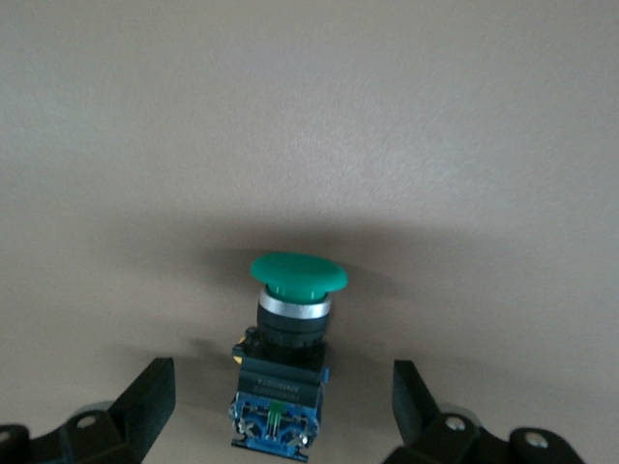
The camera is separated from the button @ 291,338 by 14.7 centimetres.
Taken left-right from the claw, the button @ 291,338 is located 0.3 centimetres to the right.
For the arm to point straight at the button @ 291,338, its up/down shift in the gripper's own frame is 2.0 centimetres up.
